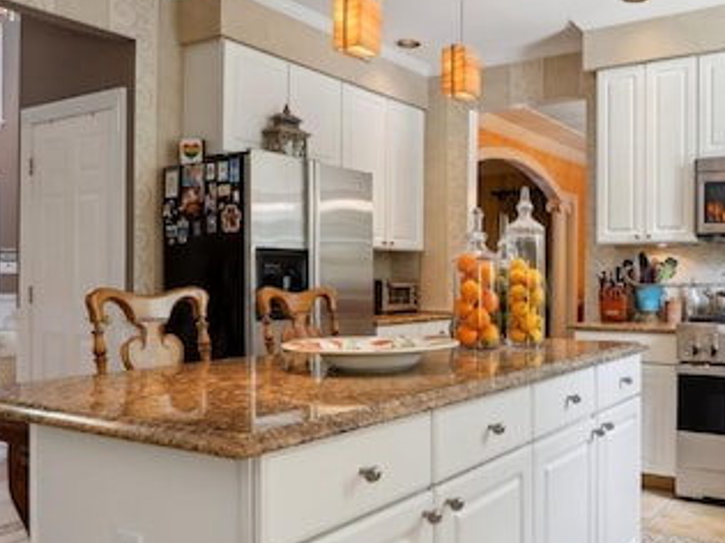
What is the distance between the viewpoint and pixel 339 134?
476 centimetres

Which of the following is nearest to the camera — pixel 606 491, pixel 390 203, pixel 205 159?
pixel 606 491

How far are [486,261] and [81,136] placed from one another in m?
2.99

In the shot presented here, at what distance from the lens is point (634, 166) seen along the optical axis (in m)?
4.11

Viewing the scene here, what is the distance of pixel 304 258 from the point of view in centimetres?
399

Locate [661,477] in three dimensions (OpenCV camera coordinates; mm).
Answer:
(1603, 1110, 3670)

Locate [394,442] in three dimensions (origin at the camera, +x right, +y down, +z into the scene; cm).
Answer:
(7, 34, 146)

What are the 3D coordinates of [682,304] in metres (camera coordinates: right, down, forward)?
(1.92, 0.20, 4.10)

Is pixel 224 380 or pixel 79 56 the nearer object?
pixel 224 380

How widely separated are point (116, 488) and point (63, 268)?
3.32 m

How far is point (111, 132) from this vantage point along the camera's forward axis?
4236 millimetres

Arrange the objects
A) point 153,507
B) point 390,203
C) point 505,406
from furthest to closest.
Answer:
point 390,203
point 505,406
point 153,507

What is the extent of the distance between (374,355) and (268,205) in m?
2.10

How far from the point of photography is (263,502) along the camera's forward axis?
1197 millimetres

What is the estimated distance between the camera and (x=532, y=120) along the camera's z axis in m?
6.86

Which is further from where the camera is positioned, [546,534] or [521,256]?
[521,256]

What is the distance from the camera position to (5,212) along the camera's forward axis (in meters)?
8.63

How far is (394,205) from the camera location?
205 inches

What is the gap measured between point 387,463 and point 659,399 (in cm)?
271

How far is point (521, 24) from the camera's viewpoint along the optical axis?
449cm

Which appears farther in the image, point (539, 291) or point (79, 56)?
point (79, 56)

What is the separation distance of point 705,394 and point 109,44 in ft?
12.0

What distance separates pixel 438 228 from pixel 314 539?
4.24 m
